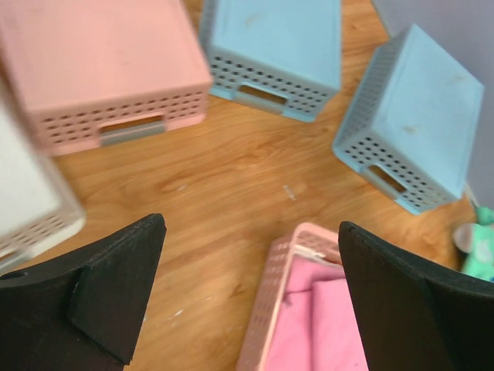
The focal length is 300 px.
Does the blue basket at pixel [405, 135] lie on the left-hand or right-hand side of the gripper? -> right
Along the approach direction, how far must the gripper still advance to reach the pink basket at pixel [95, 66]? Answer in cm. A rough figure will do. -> 20
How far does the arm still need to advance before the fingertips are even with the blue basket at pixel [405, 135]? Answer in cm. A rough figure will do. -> 27
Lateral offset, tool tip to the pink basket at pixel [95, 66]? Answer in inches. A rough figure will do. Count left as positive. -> +6
